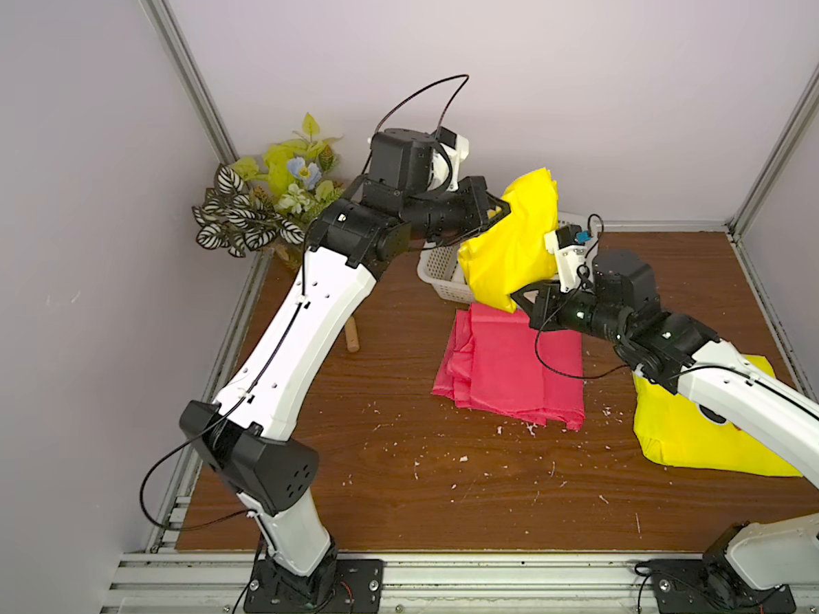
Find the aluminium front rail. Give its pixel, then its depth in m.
(424, 608), 0.736 m
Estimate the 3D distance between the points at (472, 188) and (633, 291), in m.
0.223
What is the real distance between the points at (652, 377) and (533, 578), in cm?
42.2
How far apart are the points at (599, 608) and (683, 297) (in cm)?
64.0
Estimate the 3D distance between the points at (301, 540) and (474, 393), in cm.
38.0
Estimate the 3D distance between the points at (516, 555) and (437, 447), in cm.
21.6
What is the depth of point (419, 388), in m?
0.964
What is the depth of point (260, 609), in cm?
73.4
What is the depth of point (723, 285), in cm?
112.7
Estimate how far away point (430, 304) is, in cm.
109.2
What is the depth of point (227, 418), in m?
0.439
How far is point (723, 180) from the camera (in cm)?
114.4
